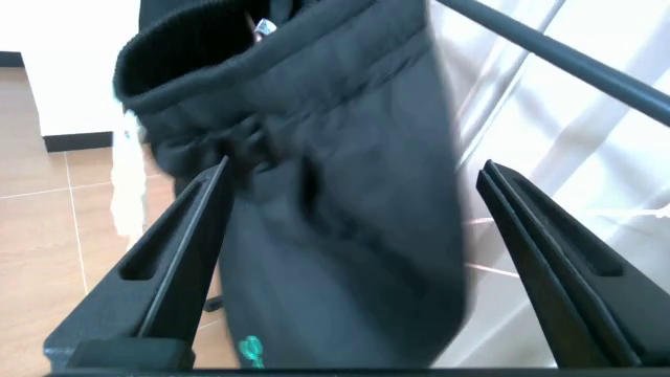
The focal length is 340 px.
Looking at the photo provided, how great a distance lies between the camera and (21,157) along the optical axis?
141.6 centimetres

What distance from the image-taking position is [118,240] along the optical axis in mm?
1312

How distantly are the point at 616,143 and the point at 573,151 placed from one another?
6.4 centimetres

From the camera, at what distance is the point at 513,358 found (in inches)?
30.59

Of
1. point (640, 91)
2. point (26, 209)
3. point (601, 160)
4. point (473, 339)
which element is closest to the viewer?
point (640, 91)

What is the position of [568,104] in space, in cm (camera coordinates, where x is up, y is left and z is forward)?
(15.2, -41.7, 58.1)

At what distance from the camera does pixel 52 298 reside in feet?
3.587

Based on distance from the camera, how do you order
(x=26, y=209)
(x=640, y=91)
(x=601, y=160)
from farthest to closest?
(x=26, y=209) > (x=601, y=160) > (x=640, y=91)

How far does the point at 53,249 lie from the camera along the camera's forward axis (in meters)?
1.200

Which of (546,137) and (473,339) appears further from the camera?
(473,339)

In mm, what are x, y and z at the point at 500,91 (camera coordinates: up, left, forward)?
(202, -346, 678)

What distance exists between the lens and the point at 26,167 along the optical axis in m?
1.392

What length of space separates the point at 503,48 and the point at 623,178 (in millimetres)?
313

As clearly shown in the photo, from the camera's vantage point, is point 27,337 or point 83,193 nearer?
point 27,337

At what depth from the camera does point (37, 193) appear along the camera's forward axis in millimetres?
1331

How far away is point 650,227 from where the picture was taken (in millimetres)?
521

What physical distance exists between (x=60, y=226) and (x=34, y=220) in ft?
0.286

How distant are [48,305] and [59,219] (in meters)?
0.363

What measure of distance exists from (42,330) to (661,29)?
5.246ft

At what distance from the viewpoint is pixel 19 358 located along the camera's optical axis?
37.84 inches

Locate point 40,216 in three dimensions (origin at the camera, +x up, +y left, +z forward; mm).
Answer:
(-97, 1107, 1268)

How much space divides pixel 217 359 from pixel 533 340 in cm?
97.1

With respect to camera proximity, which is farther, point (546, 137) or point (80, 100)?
point (80, 100)
